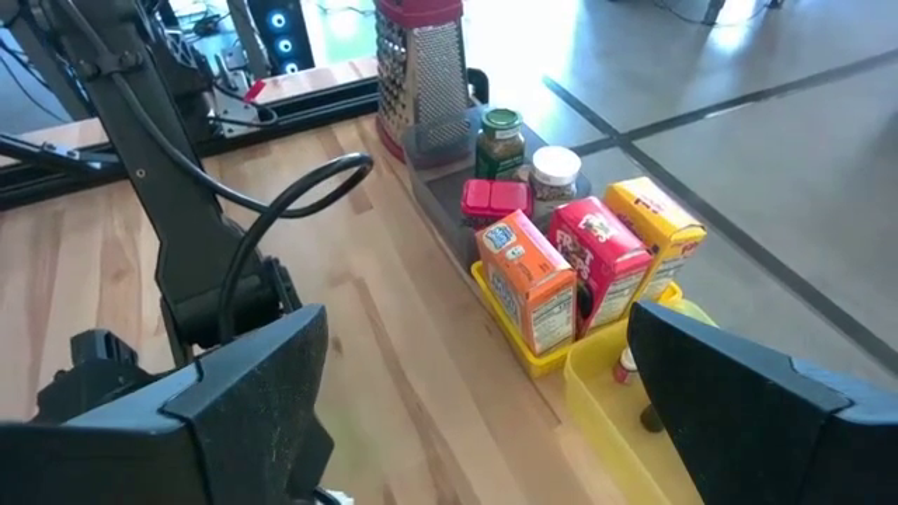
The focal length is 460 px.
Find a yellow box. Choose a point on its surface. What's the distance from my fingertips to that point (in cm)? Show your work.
Where the fingertips would meet: at (490, 327), depth ≈ 10.9 cm
Yellow box: at (668, 230), depth ≈ 33.8 cm
Forward = object depth - fingertip depth = 33.8 - 10.9 = 22.9 cm
Right of the fingertips ≈ 15.5 cm
Down from the fingertips ≈ -3.3 cm
Straight-line distance = √(forward² + right² + down²) = √(22.9² + 15.5² + (-3.3)²) = 27.8 cm
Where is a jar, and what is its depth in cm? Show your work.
Position in the image: (500, 139)
Edge pixels: (478, 142), (524, 145)
Size in pixels = √((524 - 478)² + (145 - 142)²) = 46 px
Actual size ≈ 5.0 cm
Depth = focal length × actual size / size in pixels = 460 × 5.0 / 46 = 50.0 cm
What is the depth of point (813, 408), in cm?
6.2
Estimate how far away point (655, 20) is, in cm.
292.5
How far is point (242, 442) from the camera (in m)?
0.068
